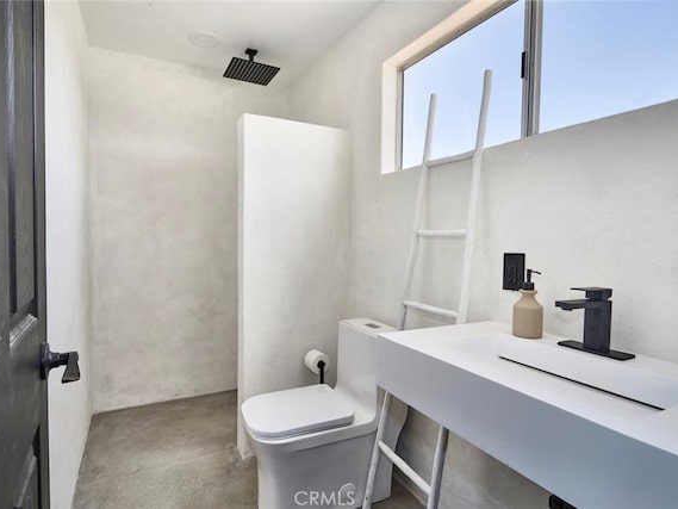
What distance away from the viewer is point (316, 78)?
2.68m

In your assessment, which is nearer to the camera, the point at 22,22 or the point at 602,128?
the point at 22,22

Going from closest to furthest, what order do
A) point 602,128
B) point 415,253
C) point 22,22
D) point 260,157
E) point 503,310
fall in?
point 22,22 < point 602,128 < point 503,310 < point 415,253 < point 260,157

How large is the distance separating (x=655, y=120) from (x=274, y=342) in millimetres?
1866

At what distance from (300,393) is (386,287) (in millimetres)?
693

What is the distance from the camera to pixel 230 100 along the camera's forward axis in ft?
9.54

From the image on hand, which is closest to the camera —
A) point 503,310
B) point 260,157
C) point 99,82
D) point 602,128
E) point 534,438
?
point 534,438

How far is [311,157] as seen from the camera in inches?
87.8

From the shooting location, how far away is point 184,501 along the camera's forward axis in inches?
67.7

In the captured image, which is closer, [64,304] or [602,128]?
[602,128]

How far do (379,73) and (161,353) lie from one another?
2.38 m

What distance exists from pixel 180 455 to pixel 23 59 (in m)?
2.08

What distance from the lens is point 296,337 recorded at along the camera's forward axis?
2224 mm

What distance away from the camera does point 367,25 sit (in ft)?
7.03

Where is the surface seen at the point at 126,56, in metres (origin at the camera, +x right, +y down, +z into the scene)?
(-1.45, -1.35, 2.55)

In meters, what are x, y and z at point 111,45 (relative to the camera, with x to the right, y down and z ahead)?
(-1.50, -1.37, 2.44)

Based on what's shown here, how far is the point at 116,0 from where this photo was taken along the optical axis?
6.51 feet

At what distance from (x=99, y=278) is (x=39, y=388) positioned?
6.79ft

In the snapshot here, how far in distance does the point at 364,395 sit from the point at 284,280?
776 millimetres

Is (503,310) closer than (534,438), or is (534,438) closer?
(534,438)

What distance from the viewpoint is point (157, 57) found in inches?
103

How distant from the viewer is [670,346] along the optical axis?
3.35 feet

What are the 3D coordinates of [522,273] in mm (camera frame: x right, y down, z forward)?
(648, 68, 1361)
